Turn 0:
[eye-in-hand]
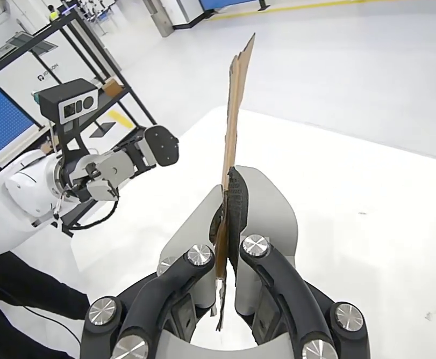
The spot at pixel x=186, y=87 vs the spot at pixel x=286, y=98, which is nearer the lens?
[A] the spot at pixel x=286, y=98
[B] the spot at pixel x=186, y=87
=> [A] the spot at pixel x=286, y=98
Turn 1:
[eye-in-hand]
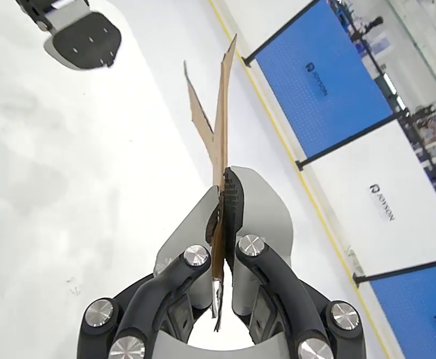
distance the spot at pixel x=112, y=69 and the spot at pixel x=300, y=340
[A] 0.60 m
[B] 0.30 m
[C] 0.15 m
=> [A] 0.60 m
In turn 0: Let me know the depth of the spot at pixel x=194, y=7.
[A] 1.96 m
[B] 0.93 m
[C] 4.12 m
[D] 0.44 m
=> [C] 4.12 m
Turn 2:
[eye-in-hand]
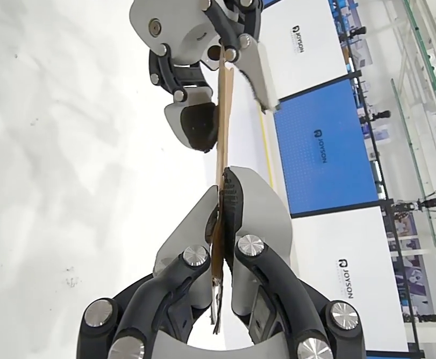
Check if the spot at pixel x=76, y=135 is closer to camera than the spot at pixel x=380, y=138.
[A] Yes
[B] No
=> [A] Yes
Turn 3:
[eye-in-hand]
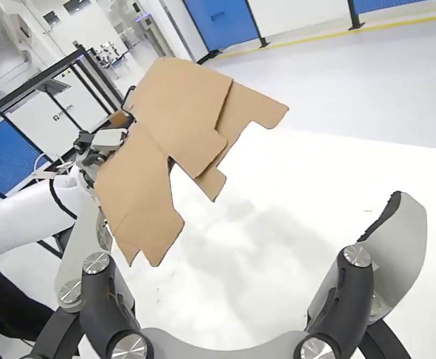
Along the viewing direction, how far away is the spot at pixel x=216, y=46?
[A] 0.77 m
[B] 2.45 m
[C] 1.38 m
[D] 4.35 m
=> [D] 4.35 m
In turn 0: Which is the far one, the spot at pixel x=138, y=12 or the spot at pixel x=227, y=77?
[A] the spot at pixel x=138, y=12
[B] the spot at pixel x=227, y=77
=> [A] the spot at pixel x=138, y=12
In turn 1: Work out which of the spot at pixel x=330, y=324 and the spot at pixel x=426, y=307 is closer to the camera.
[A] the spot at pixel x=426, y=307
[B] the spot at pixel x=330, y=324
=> [B] the spot at pixel x=330, y=324
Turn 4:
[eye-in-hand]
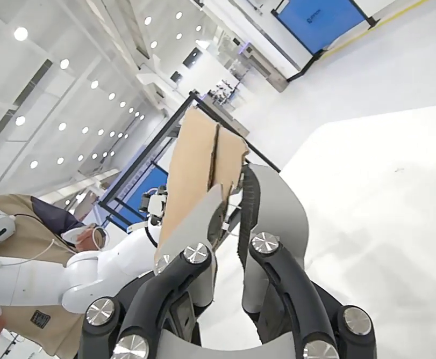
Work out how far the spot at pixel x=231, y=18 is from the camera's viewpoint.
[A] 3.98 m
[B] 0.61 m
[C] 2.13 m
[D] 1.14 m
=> [A] 3.98 m
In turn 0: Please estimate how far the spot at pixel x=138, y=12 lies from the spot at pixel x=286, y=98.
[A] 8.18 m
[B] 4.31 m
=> [B] 4.31 m
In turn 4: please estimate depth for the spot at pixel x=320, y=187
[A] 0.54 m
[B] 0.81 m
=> [A] 0.54 m
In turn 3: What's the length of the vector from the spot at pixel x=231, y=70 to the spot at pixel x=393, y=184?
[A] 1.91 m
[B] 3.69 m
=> [B] 3.69 m
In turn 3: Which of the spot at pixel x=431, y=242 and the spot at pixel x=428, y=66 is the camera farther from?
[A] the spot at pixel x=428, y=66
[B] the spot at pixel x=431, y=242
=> [A] the spot at pixel x=428, y=66
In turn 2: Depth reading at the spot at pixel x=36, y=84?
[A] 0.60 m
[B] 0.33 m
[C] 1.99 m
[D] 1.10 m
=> [B] 0.33 m
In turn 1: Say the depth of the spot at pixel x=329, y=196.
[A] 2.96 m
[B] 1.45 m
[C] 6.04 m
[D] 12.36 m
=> [A] 2.96 m
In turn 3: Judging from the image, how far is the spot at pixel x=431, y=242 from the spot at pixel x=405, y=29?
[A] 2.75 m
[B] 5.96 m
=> [A] 2.75 m
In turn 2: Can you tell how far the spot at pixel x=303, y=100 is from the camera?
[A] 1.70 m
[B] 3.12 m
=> [B] 3.12 m
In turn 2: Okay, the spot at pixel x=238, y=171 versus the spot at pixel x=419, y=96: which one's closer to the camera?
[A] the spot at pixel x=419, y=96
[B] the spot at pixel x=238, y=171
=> [B] the spot at pixel x=238, y=171
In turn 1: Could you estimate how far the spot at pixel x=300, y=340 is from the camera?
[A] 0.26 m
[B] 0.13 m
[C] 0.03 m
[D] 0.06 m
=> [D] 0.06 m
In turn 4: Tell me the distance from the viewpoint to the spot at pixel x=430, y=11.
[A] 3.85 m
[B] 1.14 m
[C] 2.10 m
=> [C] 2.10 m
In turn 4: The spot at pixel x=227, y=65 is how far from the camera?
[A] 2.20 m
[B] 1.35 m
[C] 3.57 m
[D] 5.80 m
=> [D] 5.80 m
